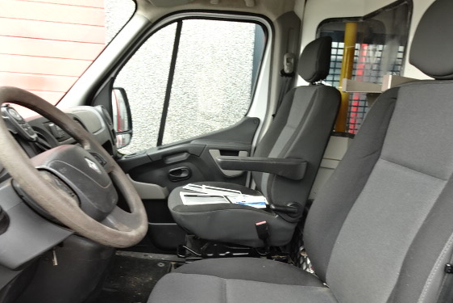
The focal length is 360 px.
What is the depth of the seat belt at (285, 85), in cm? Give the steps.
Endpoints: (285, 53), (274, 116)
Real size ≈ 37.0 cm
Apparent size = sqrt((285 - 274)^2 + (116 - 53)^2) = 64 px
Distance = focal length * real size / apparent size = 360 * 37.0 / 64 = 208.1 cm
